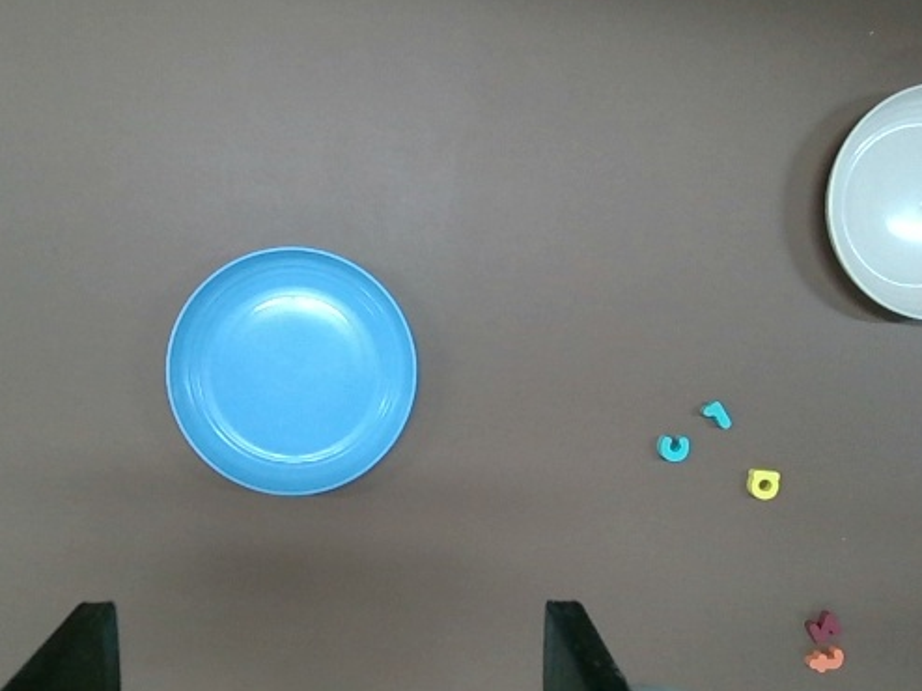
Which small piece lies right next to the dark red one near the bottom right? A small orange piece lies right next to the dark red one.
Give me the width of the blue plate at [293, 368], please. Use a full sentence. The estimated width of the blue plate at [293, 368] is 19.8 centimetres.
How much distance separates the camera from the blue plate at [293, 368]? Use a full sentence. The blue plate at [293, 368] appears at a camera distance of 59.2 centimetres.
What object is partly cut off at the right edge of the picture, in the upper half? A white plate or shallow dish
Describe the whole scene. A plain grey-brown surface holds a round blue plate on the left and a white dish partly out of view on the right. Five small colorful pieces, two light blue, one yellow, one dark red and one orange, are scattered toward the lower right. Two dark gripper fingers show at the bottom edge.
